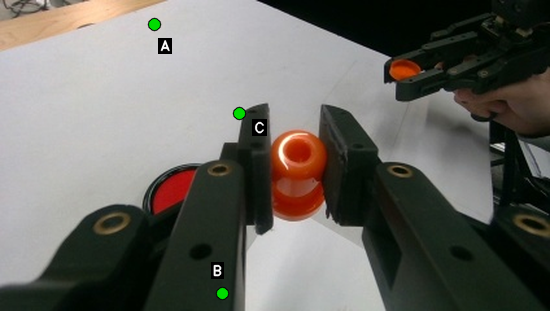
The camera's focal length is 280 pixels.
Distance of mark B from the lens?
around 4.3 cm

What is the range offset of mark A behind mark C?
around 9.9 cm

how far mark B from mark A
around 43.3 cm

